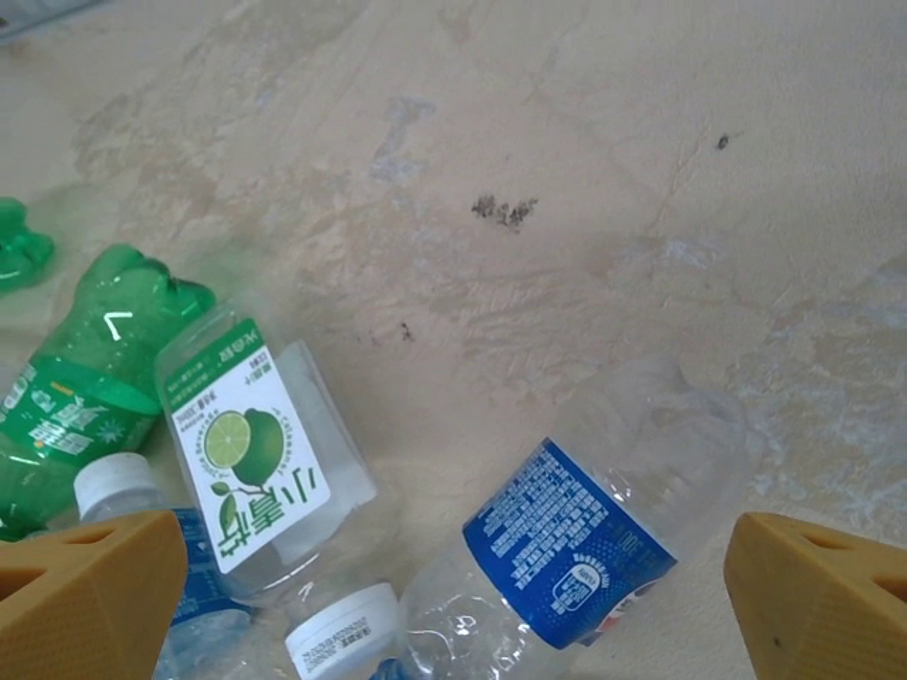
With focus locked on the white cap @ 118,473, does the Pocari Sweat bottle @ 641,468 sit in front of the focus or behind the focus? in front of the focus
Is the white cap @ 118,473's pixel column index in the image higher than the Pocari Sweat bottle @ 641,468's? no
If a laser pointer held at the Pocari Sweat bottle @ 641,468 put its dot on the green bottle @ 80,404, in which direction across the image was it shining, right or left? left
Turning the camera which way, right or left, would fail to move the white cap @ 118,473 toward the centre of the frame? right
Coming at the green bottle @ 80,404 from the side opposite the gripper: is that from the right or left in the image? left
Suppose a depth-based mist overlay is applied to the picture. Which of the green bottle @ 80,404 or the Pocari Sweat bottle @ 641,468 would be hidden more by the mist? the green bottle
